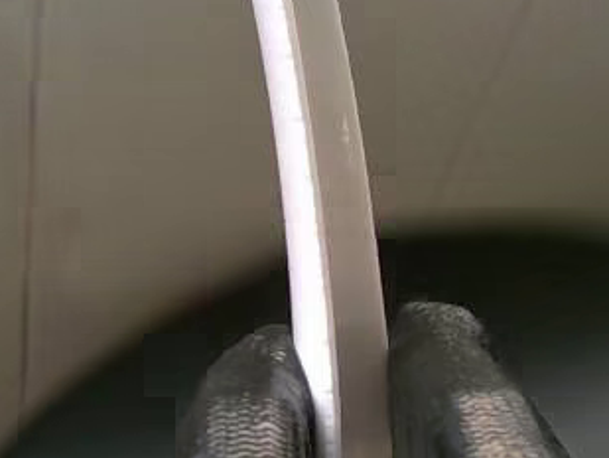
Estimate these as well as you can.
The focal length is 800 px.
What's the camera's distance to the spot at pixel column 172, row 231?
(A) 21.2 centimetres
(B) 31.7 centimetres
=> (B)
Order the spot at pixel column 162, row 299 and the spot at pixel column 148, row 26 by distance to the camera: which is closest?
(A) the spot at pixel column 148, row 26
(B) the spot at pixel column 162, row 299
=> (A)
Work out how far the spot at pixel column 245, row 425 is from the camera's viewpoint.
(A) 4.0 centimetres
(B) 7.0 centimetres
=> (B)
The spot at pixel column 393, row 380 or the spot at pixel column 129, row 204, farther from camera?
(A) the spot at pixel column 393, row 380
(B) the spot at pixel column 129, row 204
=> (B)
